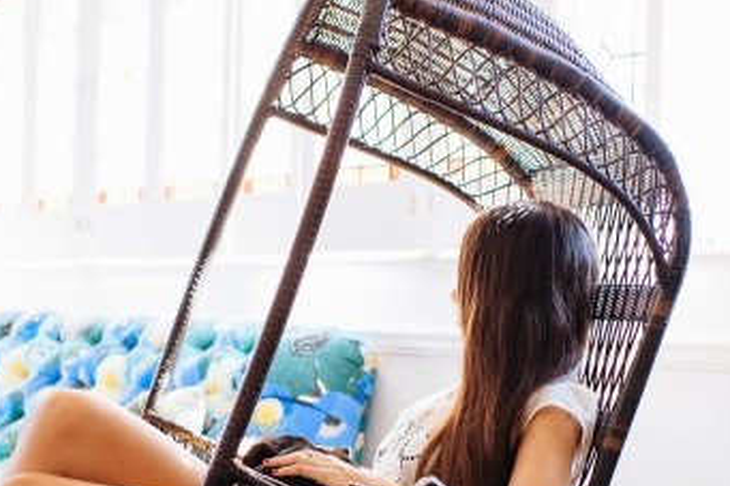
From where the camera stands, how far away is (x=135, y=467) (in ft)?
8.92

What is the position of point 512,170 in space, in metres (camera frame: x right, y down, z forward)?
(0.24, -0.12, 2.76)

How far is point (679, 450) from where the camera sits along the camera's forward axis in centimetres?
301

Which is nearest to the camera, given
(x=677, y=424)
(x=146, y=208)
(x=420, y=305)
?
(x=677, y=424)

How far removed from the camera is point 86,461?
2.69m

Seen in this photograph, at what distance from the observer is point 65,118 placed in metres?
4.96

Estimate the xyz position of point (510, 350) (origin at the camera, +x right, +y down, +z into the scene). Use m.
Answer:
(0.21, 0.15, 2.42)

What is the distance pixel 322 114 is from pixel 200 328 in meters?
0.83

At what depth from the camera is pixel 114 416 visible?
107 inches

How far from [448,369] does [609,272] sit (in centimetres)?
91

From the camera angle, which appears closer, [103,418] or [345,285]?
[103,418]

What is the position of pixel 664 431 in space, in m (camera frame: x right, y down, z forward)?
(0.53, 0.33, 3.04)

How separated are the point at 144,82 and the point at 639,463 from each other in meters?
2.03

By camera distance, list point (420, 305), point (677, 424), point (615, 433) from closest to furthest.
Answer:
point (615, 433) → point (677, 424) → point (420, 305)

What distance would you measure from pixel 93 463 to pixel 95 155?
217cm

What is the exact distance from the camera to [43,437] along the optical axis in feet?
8.83

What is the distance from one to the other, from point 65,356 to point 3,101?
142 centimetres

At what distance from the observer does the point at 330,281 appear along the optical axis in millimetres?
3874

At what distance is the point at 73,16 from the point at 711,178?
2345 mm

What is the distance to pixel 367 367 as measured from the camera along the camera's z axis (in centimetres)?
360

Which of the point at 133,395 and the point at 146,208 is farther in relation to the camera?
the point at 146,208

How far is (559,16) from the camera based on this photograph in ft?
11.0

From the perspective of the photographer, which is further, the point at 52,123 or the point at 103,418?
the point at 52,123
